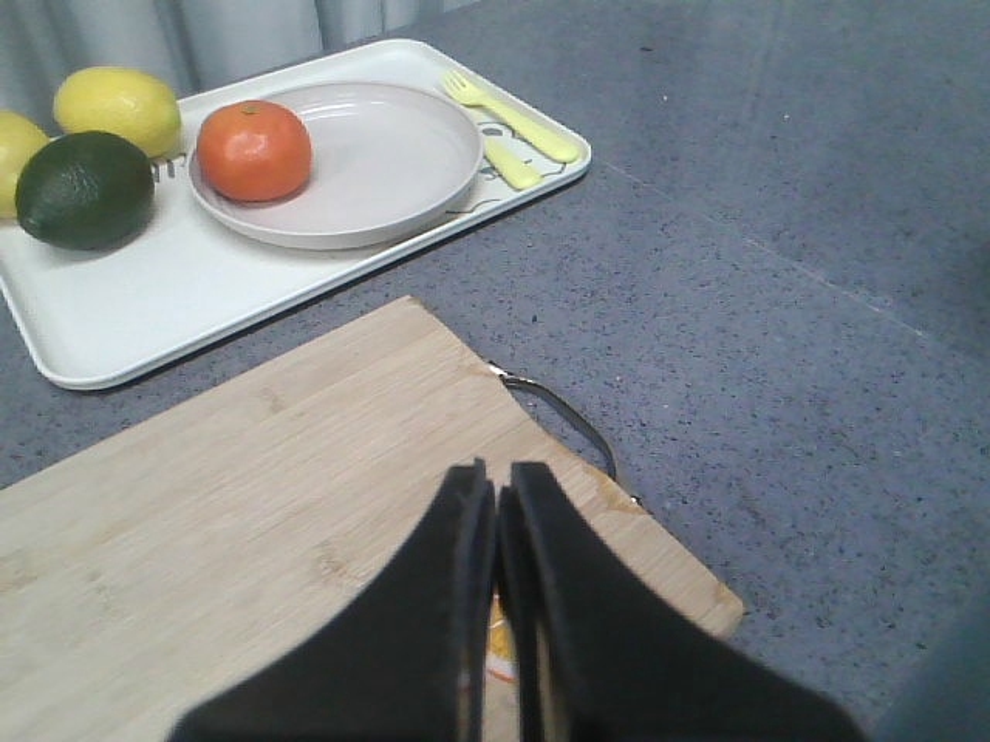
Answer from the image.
**Question:** In the photo, is the orange @ <252, 142> right or left of the tray @ <101, 317>?
Options: right | left
**Answer:** right

**Question:** Would a person carrying the plate @ <396, 150> over to the tray @ <101, 317> have to move it toward the right or the left side of the photo?
Options: left | right
**Answer:** left

**Question:** In the image, to move the plate @ <396, 150> to the tray @ <101, 317>, is the direction down or up?
Options: up | down
**Answer:** down

**Question:** The wooden cutting board @ <183, 549> stays put; to reach it, must the orange @ <252, 142> move farther from the camera or closer to it?
Options: farther | closer
**Answer:** closer

**Question:** The orange @ <252, 142> narrower than 0.1 metres?
Options: No | Yes
**Answer:** Yes

